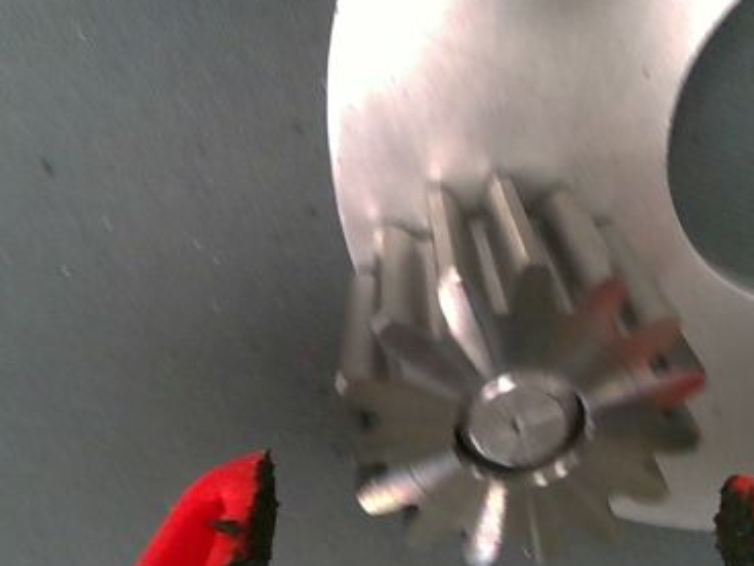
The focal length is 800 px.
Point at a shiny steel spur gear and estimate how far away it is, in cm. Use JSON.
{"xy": [521, 370], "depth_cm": 9.1}
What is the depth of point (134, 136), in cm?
10.9
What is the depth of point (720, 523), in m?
0.097
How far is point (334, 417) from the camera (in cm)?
13.4
